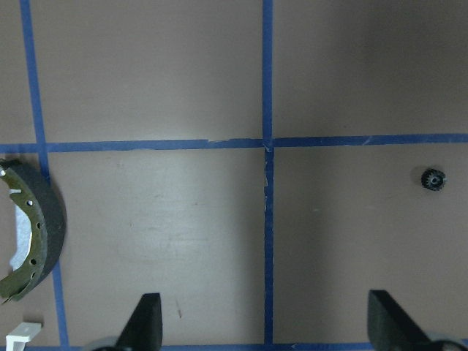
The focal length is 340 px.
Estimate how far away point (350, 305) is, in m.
0.39
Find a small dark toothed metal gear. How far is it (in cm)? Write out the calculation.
Position in the image: (433, 178)
Opposite edges: (422, 176), (443, 183)
Apparent size = √((443 − 422)² + (183 − 176)²) = 22 px
Real size ≈ 2.3 cm
Depth = focal length × real size ÷ apparent size = 340 × 2.3 ÷ 22 = 35.5 cm
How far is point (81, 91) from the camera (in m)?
0.35
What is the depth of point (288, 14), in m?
0.33
